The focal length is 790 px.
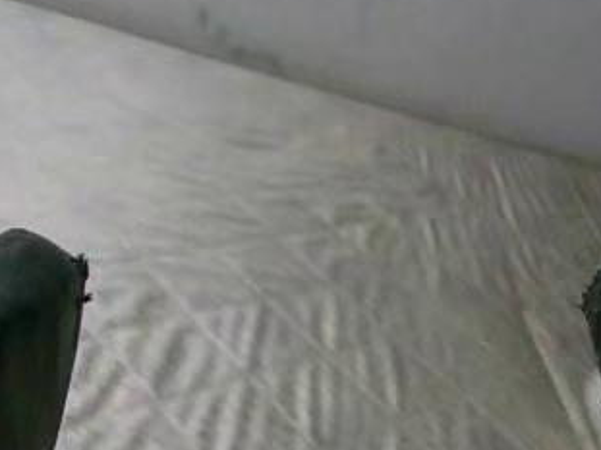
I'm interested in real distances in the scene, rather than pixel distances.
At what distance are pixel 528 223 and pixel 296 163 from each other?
13.62 inches

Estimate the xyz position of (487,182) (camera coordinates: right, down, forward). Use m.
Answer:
(0.289, -0.064, 1.220)

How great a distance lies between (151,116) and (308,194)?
0.257m

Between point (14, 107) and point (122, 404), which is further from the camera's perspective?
point (14, 107)

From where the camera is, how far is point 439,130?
4.457 feet

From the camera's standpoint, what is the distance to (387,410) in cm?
70.9

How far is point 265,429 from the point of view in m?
0.643

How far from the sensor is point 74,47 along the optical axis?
4.057 feet

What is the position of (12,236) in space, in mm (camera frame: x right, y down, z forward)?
(-33, 1, 88)

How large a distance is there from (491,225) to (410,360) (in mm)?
376

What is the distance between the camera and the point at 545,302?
0.960 m

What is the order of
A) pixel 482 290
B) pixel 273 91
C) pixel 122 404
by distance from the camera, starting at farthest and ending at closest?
pixel 273 91 > pixel 482 290 > pixel 122 404

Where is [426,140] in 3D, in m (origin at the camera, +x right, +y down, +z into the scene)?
(0.206, -0.139, 1.300)

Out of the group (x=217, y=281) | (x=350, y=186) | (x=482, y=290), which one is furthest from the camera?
(x=350, y=186)

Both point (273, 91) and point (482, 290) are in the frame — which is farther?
point (273, 91)

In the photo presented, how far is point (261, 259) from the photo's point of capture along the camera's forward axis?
0.864 m

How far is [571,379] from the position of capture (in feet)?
2.752

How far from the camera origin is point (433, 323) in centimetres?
85.1

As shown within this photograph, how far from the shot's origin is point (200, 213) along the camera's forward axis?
91.2cm

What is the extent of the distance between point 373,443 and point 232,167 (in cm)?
47.7

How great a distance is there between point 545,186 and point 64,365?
4.093 feet

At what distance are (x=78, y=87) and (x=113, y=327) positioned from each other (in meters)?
0.528

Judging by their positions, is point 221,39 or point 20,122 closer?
point 20,122
